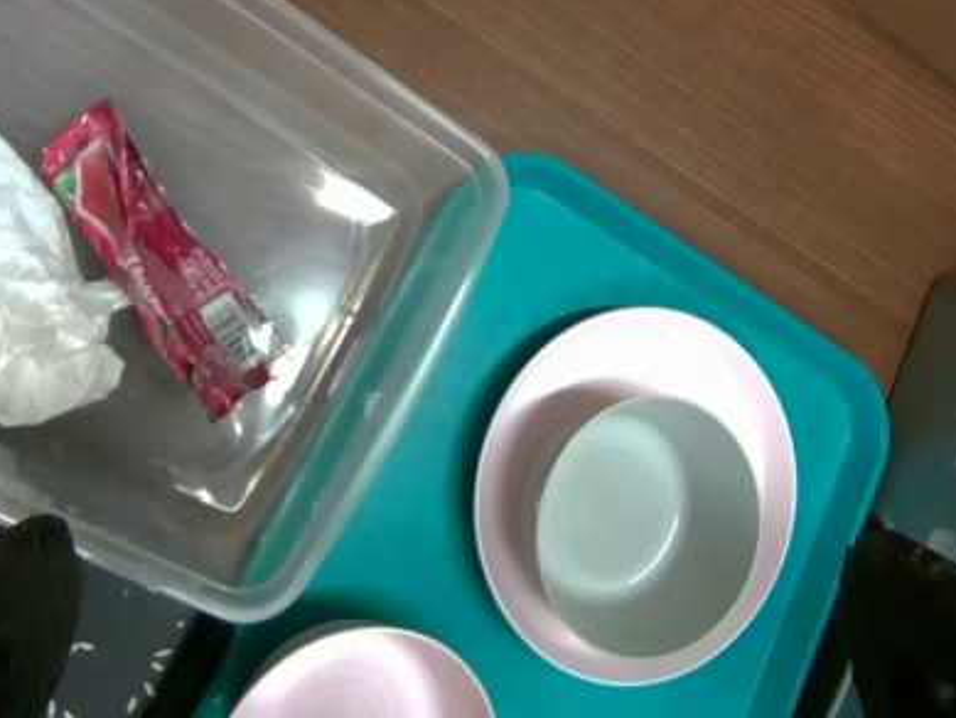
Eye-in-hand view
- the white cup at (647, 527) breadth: 4.5 inches.
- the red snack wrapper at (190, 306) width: 1.3 inches.
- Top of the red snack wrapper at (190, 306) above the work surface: 1.7 inches.
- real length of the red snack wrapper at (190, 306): 5.1 inches.
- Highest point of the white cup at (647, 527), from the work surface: 1.2 inches.
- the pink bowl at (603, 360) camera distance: 16.1 inches.
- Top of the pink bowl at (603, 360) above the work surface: 0.8 inches.
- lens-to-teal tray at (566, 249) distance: 16.3 inches.
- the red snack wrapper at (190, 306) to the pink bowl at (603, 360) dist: 8.0 inches.
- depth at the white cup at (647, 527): 16.5 inches.
